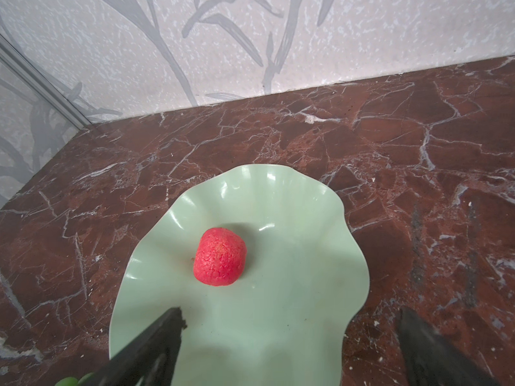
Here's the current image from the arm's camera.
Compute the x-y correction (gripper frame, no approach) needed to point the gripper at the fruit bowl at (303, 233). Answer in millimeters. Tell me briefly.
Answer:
Shift 21 mm to the right and 56 mm down.
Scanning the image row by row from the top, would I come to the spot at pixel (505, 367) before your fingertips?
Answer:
No.
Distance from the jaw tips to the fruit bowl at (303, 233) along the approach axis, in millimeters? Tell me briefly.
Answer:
132 mm.
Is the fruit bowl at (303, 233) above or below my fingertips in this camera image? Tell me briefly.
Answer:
The fruit bowl at (303, 233) appears above the fingertips in the camera image.
